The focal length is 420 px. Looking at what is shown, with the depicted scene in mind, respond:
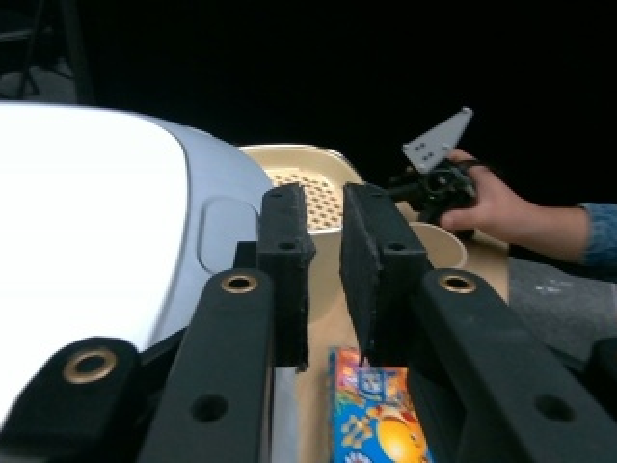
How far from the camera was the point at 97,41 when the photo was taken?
1.12 meters

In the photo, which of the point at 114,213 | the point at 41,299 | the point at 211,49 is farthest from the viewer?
the point at 211,49

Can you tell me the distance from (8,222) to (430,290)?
0.14 metres

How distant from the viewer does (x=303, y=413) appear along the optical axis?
1.173ft

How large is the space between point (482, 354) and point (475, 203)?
1.563ft

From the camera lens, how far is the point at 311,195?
42.4 cm

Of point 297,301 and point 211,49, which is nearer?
point 297,301

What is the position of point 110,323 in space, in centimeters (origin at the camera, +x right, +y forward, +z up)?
(-5.1, 10.6, -2.4)

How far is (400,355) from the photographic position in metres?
0.09

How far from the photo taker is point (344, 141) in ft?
2.52

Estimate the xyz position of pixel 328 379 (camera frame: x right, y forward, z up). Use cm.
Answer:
(1.7, 35.6, -12.6)

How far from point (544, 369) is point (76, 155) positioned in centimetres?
17.1

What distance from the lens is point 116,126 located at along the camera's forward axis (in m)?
0.18

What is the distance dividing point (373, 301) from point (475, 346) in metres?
0.03

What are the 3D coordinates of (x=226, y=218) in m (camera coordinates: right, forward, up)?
(-0.030, 0.151, 0.005)

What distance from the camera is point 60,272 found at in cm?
12.4

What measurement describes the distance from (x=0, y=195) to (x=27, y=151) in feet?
0.09

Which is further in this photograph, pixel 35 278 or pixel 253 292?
pixel 35 278

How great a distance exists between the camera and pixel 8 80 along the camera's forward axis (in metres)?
2.16

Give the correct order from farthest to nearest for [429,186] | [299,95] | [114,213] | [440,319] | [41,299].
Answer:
[299,95] > [429,186] > [114,213] > [41,299] > [440,319]

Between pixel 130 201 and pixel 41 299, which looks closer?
pixel 41 299

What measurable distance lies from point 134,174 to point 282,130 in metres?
0.69

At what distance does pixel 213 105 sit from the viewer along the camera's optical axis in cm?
91.6
